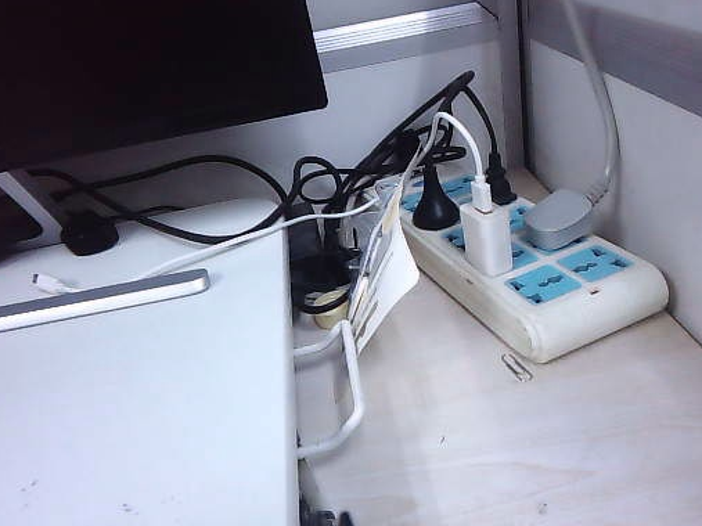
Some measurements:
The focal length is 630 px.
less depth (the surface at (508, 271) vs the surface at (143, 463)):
surface at (143, 463)
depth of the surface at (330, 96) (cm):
58.8
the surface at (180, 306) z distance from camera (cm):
39.5
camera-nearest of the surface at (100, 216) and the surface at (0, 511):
surface at (0, 511)
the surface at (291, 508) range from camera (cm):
24.0
